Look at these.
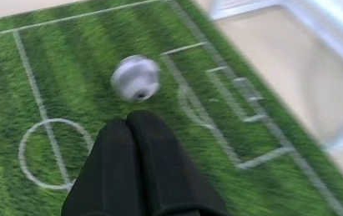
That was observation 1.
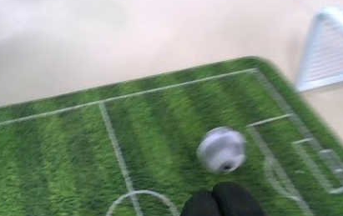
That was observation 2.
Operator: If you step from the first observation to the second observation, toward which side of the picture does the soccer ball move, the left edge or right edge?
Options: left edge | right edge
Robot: right edge
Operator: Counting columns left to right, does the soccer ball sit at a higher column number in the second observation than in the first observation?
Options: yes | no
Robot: yes
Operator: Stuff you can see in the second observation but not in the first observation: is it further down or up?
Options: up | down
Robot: up
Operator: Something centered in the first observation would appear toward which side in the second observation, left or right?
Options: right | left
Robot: right
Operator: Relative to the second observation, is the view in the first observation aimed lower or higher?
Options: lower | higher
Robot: lower
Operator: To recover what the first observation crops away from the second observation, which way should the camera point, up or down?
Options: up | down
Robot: up
